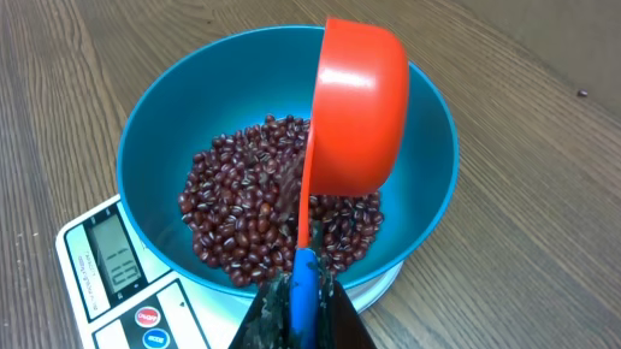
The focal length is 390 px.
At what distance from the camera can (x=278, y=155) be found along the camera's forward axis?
0.826 ft

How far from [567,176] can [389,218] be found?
175 millimetres

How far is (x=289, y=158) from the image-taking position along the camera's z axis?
250 mm

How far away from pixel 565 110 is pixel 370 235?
245mm

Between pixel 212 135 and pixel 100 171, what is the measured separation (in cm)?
11.4

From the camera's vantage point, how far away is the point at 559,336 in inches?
9.48

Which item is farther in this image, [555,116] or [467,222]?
[555,116]

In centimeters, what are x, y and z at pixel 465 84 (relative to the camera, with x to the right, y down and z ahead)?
(14.5, -8.4, 36.1)

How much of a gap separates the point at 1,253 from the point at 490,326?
1.077ft

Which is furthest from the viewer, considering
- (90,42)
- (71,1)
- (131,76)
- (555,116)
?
(71,1)

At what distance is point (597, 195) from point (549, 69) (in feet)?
0.471

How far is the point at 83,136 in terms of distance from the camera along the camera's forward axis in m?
0.329

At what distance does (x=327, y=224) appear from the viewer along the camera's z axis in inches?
8.95

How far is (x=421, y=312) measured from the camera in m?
0.249

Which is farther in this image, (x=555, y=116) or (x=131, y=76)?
(x=131, y=76)

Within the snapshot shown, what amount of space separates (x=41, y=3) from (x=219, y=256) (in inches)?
16.47

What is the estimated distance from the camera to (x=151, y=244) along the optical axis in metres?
0.161

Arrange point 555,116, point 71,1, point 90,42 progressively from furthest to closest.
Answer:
1. point 71,1
2. point 90,42
3. point 555,116

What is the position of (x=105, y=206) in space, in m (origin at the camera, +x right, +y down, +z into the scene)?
(-0.141, 0.022, 0.271)

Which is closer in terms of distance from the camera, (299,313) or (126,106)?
(299,313)

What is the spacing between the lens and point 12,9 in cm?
42.9

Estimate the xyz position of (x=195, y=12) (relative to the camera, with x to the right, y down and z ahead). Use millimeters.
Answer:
(-127, -179, 425)

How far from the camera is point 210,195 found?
0.229 m
